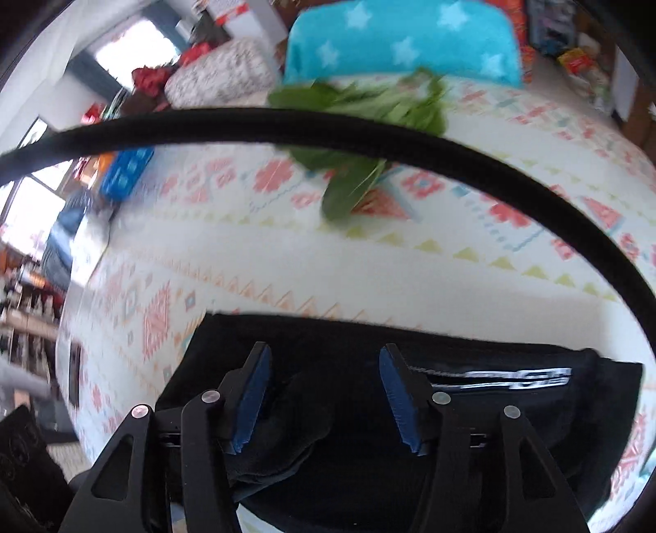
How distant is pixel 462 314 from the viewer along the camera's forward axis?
15.3 cm

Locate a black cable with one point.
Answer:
(368,135)

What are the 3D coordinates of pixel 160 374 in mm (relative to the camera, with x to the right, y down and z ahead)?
(-186, 105, 229)

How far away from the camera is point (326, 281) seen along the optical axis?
0.647 feet

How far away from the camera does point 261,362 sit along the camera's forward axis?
0.102 m

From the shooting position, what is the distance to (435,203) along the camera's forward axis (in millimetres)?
187

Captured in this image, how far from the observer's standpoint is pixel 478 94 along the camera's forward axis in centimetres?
21.2

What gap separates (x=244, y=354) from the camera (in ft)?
0.564

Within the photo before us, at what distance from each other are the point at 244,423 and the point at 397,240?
0.164 meters

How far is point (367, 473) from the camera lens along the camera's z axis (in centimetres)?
12.0

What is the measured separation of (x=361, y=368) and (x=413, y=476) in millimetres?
80

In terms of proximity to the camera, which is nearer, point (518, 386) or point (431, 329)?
point (518, 386)

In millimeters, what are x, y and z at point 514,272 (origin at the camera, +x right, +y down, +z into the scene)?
(141, -7, 146)

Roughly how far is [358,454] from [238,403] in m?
0.099

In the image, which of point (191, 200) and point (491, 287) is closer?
point (491, 287)

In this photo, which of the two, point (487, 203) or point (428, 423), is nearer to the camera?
point (428, 423)

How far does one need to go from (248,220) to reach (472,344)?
23.3cm

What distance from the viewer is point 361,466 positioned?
0.123 metres
